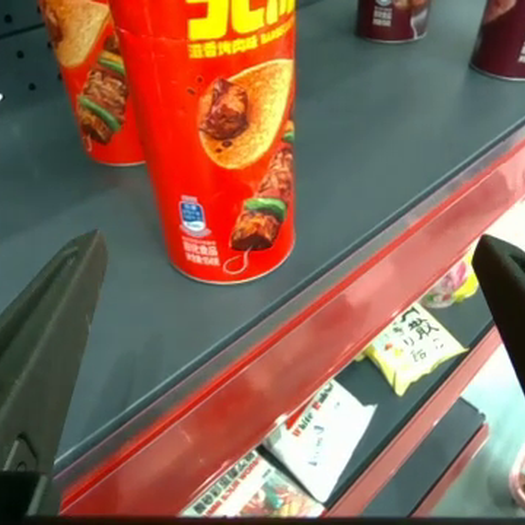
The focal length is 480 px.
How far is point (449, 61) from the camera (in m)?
0.411
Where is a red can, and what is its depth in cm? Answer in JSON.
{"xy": [207, 48], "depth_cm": 15.6}
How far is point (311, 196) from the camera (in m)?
0.280
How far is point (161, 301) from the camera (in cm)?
22.7
